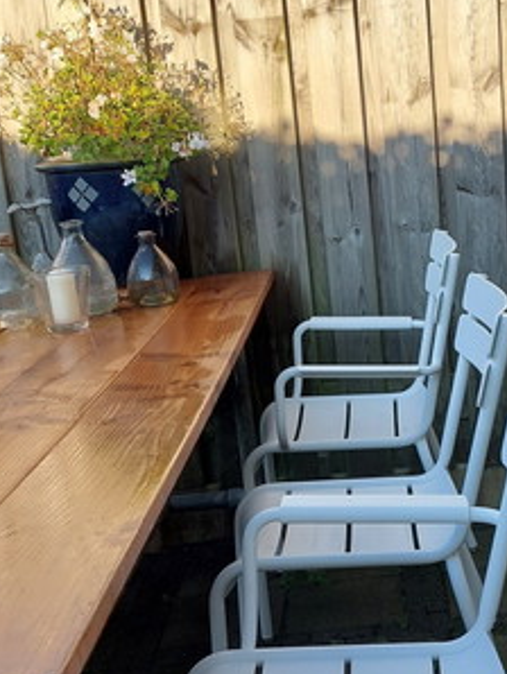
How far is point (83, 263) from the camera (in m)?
3.09
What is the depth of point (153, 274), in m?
3.24
